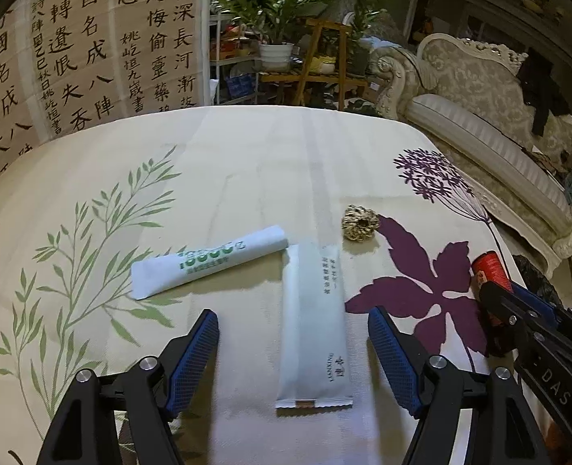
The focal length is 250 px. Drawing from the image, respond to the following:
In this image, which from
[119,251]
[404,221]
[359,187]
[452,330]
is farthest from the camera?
[359,187]

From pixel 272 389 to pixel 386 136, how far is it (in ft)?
0.96

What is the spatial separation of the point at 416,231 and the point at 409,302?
0.06 metres

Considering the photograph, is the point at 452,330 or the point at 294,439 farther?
the point at 452,330

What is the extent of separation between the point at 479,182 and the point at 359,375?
1527mm

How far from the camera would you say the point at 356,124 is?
0.29m

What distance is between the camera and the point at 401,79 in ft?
3.69

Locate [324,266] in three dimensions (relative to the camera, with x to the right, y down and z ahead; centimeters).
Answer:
(2.1, 1.8, 13.3)

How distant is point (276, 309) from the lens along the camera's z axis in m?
0.12

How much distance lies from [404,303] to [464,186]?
186 mm

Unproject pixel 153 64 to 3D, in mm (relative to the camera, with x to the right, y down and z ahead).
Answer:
(-444, -572, 603)

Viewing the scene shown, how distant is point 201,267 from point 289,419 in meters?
0.09

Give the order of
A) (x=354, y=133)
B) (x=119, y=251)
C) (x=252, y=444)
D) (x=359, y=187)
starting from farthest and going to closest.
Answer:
(x=354, y=133) > (x=359, y=187) > (x=119, y=251) > (x=252, y=444)

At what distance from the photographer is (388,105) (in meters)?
1.28

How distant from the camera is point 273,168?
0.674 ft

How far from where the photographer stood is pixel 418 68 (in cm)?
108.0

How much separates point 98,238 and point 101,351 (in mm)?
85

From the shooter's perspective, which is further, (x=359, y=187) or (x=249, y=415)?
(x=359, y=187)

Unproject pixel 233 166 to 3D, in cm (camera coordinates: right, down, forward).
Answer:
(-4.4, -5.6, 20.4)

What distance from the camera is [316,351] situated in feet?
0.35

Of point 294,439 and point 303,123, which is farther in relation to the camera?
point 303,123

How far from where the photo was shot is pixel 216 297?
126 mm

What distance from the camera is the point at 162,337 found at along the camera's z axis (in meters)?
0.11
